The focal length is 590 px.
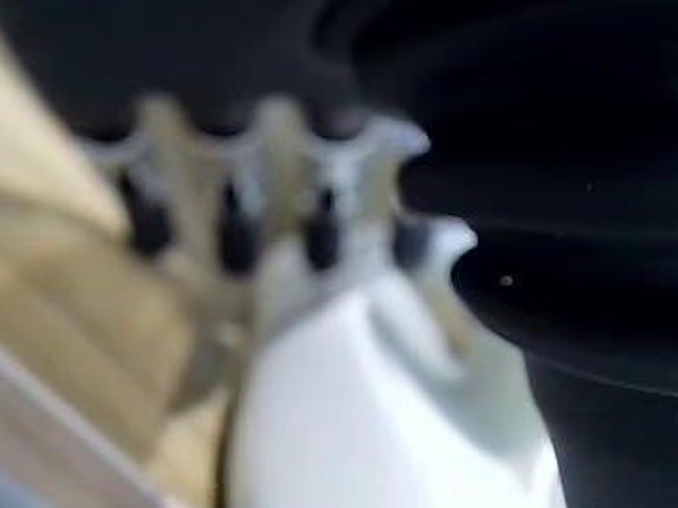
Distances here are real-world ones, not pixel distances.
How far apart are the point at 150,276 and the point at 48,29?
0.392 feet

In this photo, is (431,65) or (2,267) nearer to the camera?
(431,65)

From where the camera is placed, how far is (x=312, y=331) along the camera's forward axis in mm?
181

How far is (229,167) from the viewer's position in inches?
5.17

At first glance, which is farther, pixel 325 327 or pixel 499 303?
pixel 325 327

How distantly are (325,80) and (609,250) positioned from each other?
0.155ft

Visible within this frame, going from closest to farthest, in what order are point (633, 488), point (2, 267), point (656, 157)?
point (656, 157), point (633, 488), point (2, 267)

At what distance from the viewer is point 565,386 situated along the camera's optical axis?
0.269 feet

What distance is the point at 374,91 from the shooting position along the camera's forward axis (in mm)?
81

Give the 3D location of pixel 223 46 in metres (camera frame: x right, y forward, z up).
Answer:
(-0.016, 0.089, 0.028)

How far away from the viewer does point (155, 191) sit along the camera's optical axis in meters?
0.146

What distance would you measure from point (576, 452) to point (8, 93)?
0.190 m

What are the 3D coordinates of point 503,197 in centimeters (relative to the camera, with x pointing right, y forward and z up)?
(1.8, 7.0, 0.6)

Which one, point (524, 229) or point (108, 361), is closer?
point (524, 229)

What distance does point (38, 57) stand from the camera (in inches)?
3.69

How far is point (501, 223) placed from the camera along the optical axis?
0.239 feet

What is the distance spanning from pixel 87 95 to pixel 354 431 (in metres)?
0.113

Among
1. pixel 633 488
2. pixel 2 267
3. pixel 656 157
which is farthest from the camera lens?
pixel 2 267

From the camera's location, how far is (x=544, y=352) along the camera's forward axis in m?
0.073

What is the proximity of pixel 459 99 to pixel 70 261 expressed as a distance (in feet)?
0.509

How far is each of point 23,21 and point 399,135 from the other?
7.7 cm

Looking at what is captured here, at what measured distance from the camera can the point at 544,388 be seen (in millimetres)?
86

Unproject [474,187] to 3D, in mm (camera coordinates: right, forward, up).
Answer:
(16, 73, 7)
